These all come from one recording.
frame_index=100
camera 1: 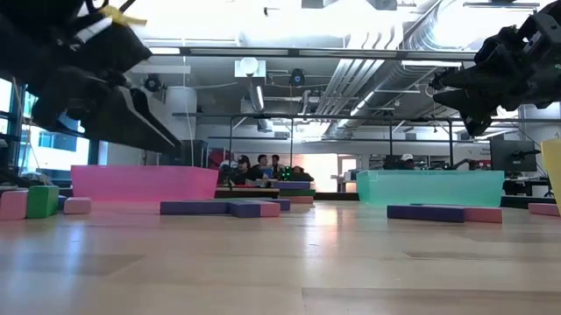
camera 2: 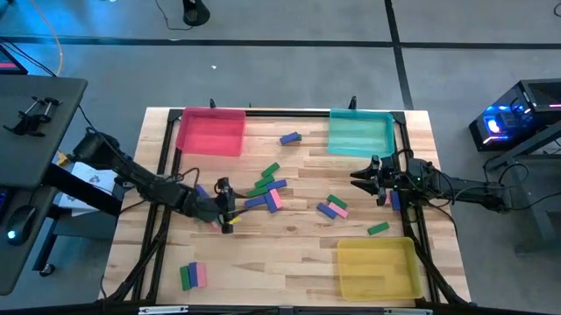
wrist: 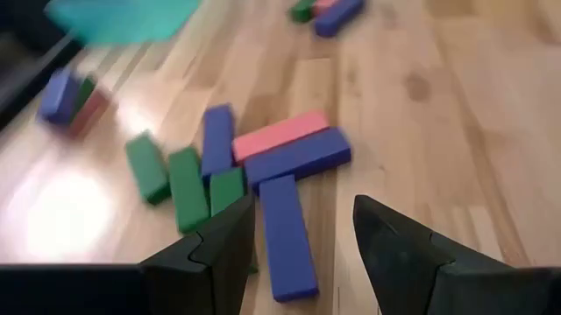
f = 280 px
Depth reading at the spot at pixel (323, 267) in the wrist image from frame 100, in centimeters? approx. 16.7 cm
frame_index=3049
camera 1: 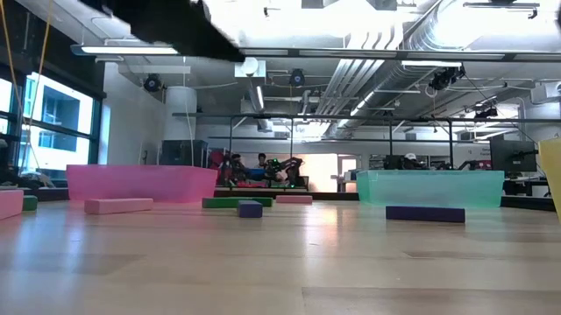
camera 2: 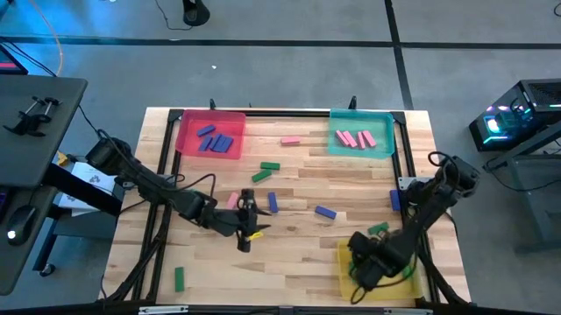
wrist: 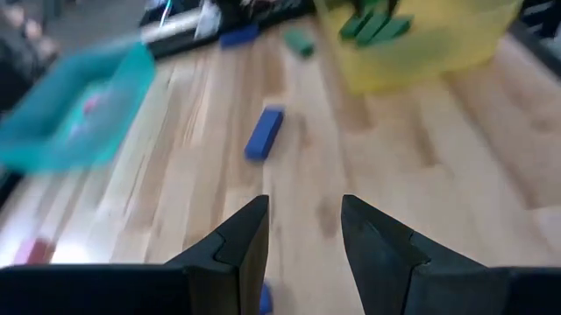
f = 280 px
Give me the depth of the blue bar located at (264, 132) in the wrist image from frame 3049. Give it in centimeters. approx. 33.8 cm
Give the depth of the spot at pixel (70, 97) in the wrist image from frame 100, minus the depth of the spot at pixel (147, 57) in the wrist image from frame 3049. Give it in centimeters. -23.2 cm
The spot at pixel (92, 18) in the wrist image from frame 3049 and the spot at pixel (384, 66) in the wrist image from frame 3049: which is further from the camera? the spot at pixel (92, 18) in the wrist image from frame 3049
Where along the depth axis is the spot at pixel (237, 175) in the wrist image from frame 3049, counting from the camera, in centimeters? approx. 32.9 cm
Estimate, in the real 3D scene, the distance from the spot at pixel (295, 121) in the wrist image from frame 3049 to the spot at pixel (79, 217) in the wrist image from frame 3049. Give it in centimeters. approx. 30.1 cm
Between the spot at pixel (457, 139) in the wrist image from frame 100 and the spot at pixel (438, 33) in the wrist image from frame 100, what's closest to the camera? the spot at pixel (457, 139) in the wrist image from frame 100
